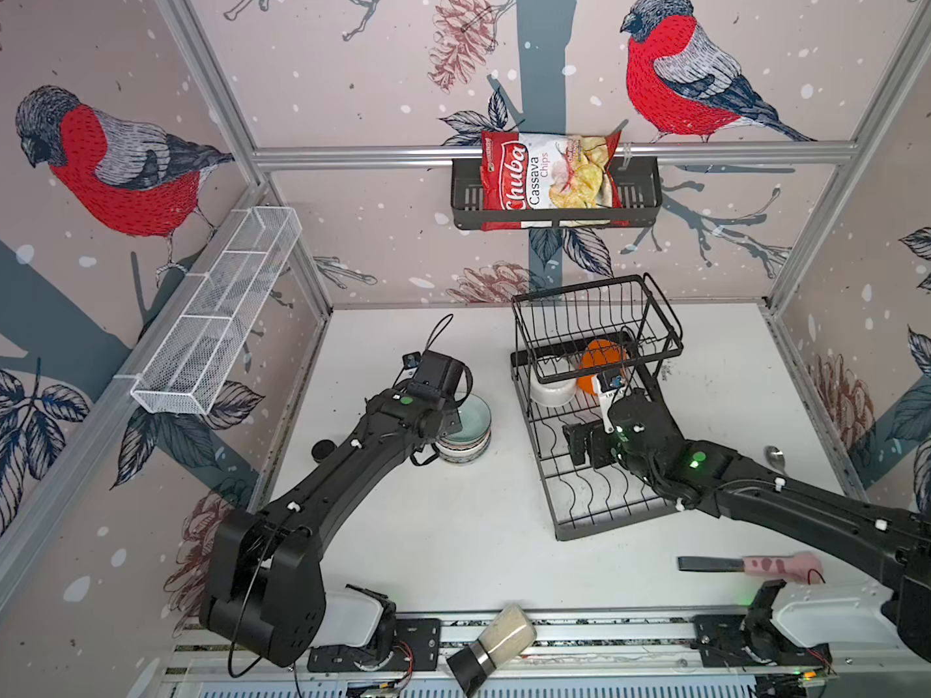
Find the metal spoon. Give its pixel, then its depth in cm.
(775, 456), 94.1 cm
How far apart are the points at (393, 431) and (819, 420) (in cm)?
96.0
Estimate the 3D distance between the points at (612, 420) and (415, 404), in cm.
25.5
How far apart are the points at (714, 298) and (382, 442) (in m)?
1.025
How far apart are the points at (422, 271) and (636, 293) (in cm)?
55.7
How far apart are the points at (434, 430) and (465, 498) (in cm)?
31.5
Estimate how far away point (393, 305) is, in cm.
127.6
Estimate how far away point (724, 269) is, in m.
1.205
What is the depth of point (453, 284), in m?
1.235
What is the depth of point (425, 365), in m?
0.674
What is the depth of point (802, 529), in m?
0.494
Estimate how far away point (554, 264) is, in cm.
119.3
